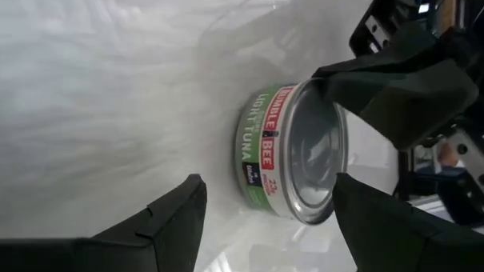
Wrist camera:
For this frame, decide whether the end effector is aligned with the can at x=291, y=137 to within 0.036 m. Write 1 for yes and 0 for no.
1

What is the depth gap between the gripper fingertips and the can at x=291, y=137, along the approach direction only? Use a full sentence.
The can at x=291, y=137 lies ahead of the gripper tips, along the gripper axis, by 3.0 cm.

